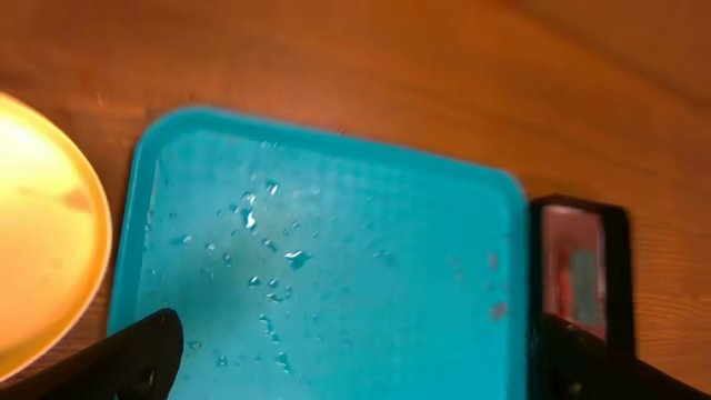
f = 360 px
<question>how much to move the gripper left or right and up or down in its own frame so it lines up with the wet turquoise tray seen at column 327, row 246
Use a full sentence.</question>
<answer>The sideways and vertical offset from the gripper's axis to the wet turquoise tray seen at column 327, row 246 is 1.1 in left and 4.4 in down.</answer>
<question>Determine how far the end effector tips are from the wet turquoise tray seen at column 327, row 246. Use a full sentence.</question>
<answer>The wet turquoise tray seen at column 327, row 246 is located 9.4 in from the end effector's fingertips.</answer>
